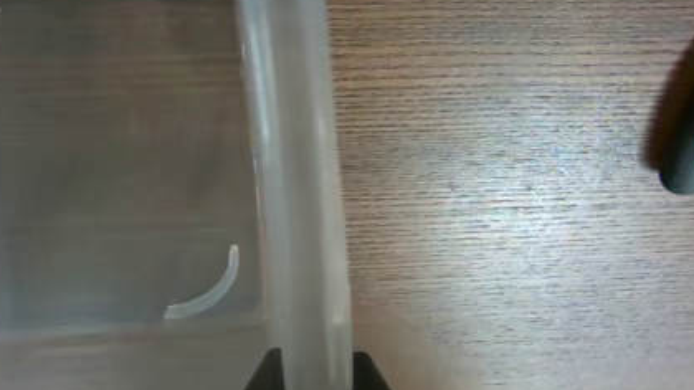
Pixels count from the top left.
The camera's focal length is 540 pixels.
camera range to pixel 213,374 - 20.7 cm
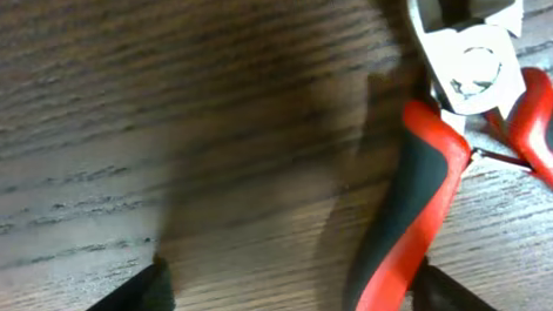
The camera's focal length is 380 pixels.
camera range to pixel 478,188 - 8.4 cm
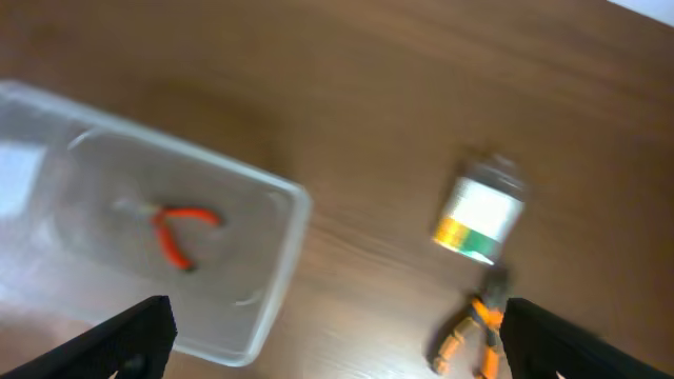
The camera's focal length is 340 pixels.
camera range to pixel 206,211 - 41.9 cm
